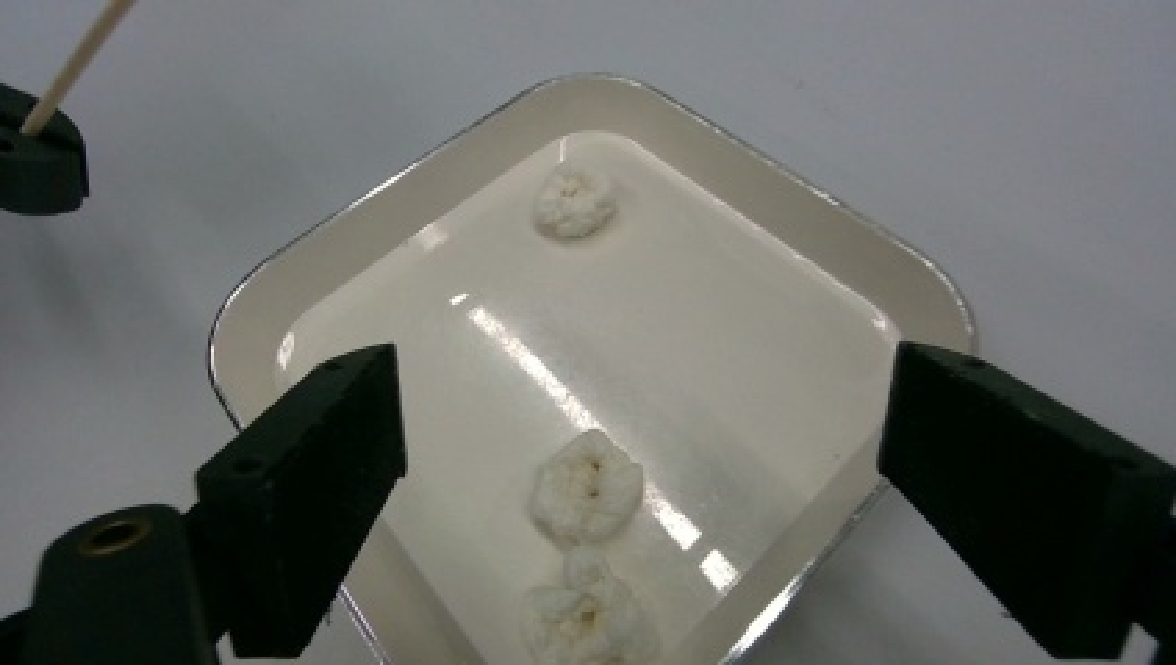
**Given the white puff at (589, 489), is the white tray at (692, 331) down or up from it in the picture?**
up

**Based on the photo, is the white puff narrow enough to grip with fingers that open to 10 millimeters?**
nope

